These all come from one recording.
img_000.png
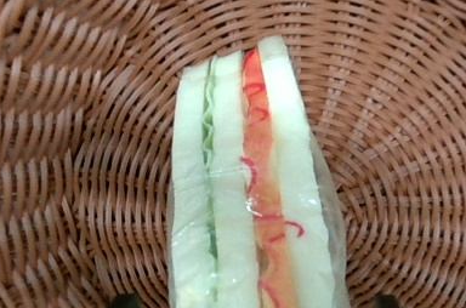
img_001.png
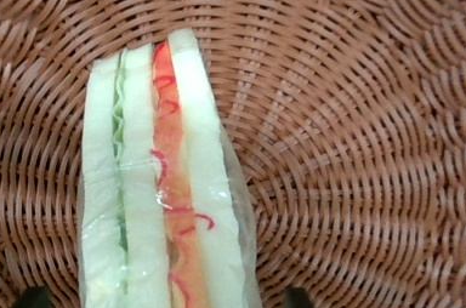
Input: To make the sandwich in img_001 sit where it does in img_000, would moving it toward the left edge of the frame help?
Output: no
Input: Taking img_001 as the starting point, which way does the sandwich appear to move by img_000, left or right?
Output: right
